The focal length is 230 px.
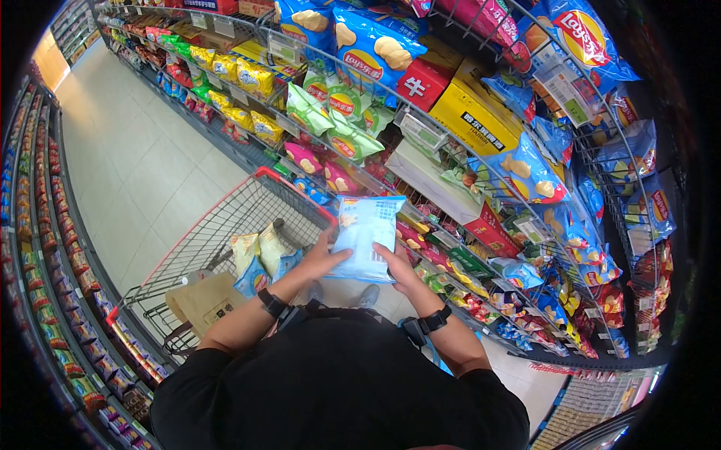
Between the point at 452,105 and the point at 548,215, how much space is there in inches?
12.26

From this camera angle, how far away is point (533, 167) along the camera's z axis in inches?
11.87

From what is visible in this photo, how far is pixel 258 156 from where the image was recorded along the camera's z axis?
50.39 inches

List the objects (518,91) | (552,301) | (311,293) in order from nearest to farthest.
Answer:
1. (518,91)
2. (552,301)
3. (311,293)

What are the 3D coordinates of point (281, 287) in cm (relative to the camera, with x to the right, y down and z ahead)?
(-12.7, 14.4, 39.9)

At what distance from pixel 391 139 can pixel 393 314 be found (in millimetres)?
1058

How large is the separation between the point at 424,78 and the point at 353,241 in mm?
391

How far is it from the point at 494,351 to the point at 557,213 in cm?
149.7

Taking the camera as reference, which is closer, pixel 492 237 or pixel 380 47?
pixel 380 47

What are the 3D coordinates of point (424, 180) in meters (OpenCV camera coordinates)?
(0.239, -0.094, 0.715)

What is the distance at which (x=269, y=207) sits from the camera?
981 mm

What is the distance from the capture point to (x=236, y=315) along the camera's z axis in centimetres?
34.9

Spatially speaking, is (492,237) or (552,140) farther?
(492,237)

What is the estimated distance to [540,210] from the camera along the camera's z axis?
375 mm

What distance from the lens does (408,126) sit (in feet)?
1.336

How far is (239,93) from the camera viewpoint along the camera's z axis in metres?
0.662

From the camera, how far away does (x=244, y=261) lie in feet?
2.719

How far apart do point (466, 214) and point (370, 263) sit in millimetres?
436

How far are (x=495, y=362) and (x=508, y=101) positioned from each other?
1806mm

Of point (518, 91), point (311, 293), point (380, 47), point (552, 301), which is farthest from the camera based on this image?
point (311, 293)

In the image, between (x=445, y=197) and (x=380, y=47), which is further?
(x=445, y=197)

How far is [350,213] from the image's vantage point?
521 millimetres

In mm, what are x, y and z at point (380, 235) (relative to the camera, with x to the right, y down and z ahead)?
(64, 54, 488)
